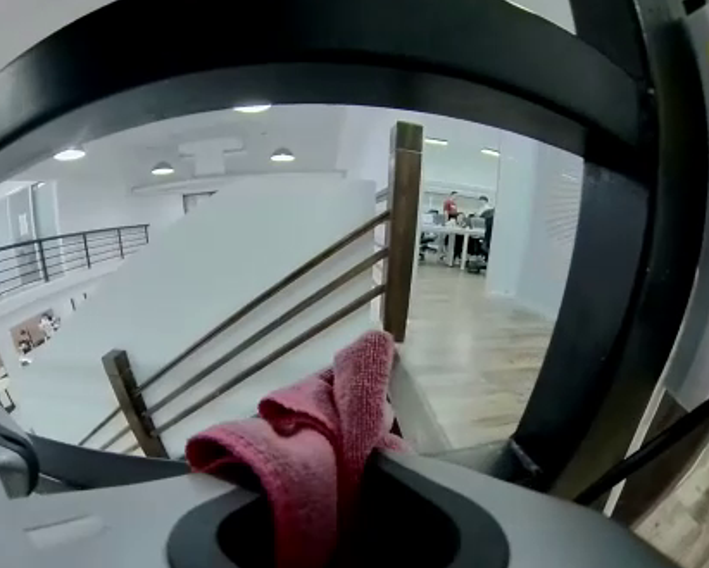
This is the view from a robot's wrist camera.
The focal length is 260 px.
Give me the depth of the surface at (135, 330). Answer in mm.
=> 1334 millimetres
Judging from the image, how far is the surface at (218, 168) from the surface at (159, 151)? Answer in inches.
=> 59.5 inches
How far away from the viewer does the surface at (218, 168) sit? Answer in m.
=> 4.760 metres
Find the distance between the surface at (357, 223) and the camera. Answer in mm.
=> 1331 millimetres
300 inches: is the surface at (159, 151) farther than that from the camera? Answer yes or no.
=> no
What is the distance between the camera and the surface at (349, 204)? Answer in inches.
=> 51.7 inches
